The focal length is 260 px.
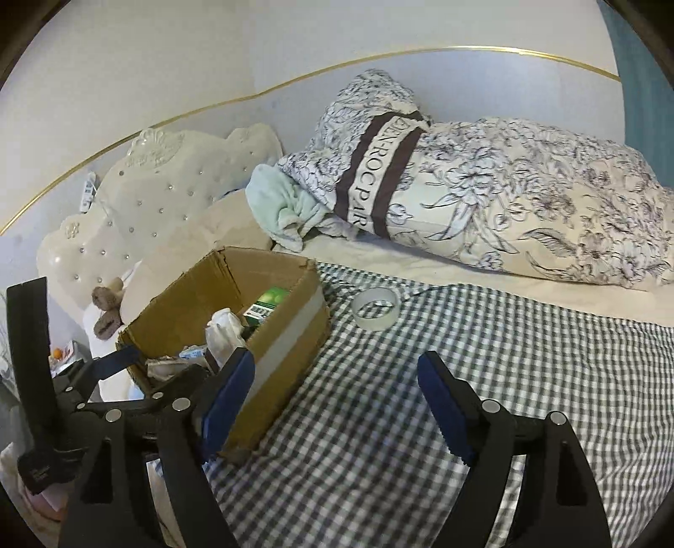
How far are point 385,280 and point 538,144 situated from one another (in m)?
0.549

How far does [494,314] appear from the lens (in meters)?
0.381

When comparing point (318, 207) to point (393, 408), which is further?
point (318, 207)

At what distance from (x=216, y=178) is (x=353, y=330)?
1.220m

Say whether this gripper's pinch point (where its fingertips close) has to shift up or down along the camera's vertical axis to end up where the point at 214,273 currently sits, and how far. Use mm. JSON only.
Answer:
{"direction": "up", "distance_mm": 55}

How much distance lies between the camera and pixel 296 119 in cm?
134.8

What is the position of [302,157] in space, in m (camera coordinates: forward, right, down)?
(0.632, -0.093, -0.332)

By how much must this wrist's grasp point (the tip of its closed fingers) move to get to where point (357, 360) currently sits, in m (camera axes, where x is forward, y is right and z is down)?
(0.251, 0.028, 0.080)

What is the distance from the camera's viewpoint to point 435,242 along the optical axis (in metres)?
0.475

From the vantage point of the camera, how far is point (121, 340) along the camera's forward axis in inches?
11.00

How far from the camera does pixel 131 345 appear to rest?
0.613 feet

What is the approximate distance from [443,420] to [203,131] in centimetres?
162.3

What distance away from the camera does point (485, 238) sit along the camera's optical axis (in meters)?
0.418

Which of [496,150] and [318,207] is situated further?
[318,207]

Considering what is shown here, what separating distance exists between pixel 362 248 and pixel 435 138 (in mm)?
331

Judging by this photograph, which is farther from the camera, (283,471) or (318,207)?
(318,207)

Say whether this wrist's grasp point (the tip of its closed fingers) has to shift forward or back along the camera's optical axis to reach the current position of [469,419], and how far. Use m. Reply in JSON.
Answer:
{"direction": "back", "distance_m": 0.061}

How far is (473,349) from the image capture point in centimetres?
34.2

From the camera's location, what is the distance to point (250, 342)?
255 mm

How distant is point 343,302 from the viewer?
49.0 cm

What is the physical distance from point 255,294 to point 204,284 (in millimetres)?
100

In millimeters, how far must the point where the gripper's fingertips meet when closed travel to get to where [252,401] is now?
187

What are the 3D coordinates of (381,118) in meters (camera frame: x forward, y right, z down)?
(0.528, 0.106, -0.394)

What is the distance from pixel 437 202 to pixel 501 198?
0.131m

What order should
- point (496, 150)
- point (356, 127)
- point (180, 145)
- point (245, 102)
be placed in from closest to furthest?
point (496, 150), point (356, 127), point (180, 145), point (245, 102)

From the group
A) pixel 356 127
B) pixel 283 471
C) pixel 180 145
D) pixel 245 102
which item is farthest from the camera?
pixel 245 102

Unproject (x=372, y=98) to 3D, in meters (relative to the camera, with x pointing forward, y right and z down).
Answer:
(0.664, 0.109, -0.580)
